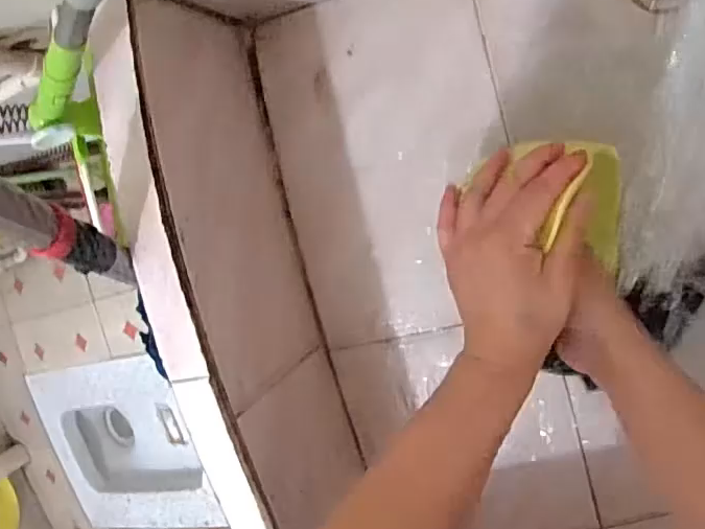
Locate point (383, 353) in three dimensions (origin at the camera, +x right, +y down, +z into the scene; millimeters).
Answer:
(26, 79, 567)

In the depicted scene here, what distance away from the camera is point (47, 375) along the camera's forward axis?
1354mm

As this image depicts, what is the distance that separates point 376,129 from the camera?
1.735 feet

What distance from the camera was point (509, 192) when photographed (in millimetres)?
372

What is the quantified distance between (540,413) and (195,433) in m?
0.291

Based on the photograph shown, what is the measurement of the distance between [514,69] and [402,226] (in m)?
0.159

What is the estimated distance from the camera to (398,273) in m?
0.547

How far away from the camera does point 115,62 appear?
0.399m

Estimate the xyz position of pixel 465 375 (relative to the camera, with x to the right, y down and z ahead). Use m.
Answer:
(0.064, 0.065, 0.369)

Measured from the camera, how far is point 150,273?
1.364 feet

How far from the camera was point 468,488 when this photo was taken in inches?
13.32

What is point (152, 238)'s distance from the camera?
1.345 feet

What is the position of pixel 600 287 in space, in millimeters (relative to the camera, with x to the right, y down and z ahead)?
(151, 16, 372)

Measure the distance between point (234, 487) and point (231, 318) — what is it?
0.117 meters

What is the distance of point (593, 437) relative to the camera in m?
0.521
